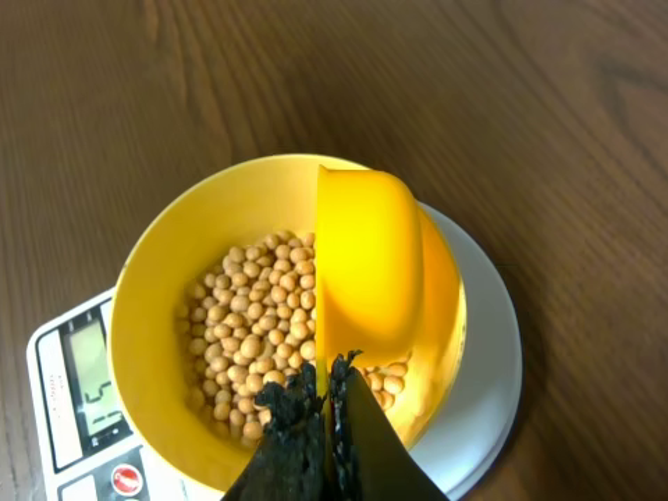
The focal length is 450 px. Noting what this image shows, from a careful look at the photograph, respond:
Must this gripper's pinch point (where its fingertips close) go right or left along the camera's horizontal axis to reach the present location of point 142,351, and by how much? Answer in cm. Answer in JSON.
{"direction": "left", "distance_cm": 6.4}

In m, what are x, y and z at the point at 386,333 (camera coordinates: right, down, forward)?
(0.014, 0.022, 0.122)

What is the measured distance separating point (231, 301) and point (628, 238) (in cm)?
20.6

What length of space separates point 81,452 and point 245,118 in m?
0.212

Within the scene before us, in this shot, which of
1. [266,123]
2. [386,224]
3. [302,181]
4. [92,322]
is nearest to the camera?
[386,224]

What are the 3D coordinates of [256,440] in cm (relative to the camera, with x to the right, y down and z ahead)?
(-2.8, 6.9, 16.4)

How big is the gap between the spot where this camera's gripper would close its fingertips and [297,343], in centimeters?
8.3

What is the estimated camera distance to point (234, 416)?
16.6cm

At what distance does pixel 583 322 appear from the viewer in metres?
0.224

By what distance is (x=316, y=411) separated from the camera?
8.0 centimetres

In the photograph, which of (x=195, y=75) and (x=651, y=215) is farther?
(x=195, y=75)

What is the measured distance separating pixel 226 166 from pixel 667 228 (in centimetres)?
24.9

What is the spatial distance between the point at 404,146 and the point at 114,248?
7.23 inches

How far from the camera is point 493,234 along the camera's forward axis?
248 millimetres

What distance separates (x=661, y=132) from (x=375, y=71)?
17.6 cm

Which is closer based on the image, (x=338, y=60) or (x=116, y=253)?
(x=116, y=253)

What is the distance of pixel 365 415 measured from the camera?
0.074m

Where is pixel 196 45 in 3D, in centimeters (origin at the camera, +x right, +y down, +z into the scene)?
(-10.3, -15.5, 33.3)

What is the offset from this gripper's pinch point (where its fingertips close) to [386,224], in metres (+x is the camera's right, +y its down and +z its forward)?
(0.018, -0.041, 0.021)

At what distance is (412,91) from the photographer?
29.9 cm

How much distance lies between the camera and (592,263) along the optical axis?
23.7cm

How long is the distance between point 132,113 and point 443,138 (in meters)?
0.210

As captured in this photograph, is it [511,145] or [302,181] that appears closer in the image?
[302,181]

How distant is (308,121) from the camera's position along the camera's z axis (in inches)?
11.51

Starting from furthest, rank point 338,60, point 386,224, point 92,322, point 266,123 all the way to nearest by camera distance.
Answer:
1. point 338,60
2. point 266,123
3. point 92,322
4. point 386,224

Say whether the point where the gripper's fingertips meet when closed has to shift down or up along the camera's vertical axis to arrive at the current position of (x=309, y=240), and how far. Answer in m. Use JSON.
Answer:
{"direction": "up", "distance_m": 0.039}

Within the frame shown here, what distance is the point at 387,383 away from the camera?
17.2 cm
